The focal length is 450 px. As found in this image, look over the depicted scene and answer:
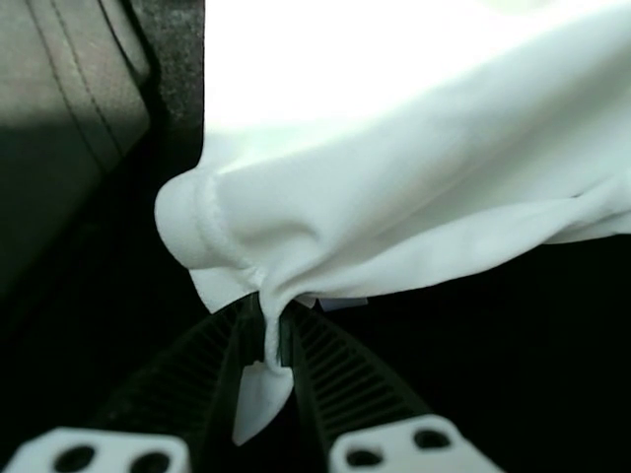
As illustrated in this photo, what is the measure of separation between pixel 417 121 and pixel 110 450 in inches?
4.28

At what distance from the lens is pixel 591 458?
6.36 inches

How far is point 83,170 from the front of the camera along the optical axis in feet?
0.422

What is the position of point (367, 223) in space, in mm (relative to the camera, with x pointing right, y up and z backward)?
(19, 2, -136)

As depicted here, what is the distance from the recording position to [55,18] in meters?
0.113

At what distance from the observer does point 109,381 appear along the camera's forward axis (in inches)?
6.27

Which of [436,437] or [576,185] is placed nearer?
[436,437]

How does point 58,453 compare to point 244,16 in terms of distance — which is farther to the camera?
point 244,16

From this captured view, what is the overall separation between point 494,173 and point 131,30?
11.3 cm

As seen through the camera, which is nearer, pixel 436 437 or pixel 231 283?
pixel 436 437

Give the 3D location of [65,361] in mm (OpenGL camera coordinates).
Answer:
(-83, -46, -158)

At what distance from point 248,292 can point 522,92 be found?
10.1cm

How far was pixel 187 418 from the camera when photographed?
0.090 meters

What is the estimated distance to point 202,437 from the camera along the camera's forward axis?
0.085 m

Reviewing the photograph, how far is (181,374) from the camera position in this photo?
4.00 inches

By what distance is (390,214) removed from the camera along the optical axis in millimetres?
137

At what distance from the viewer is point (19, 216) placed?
0.127 meters

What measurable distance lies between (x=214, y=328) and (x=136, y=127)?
0.061 meters

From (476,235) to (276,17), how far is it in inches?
3.49

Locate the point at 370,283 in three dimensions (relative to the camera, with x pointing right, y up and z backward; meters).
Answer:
(0.021, -0.017, -0.143)

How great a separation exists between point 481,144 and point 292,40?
62 mm
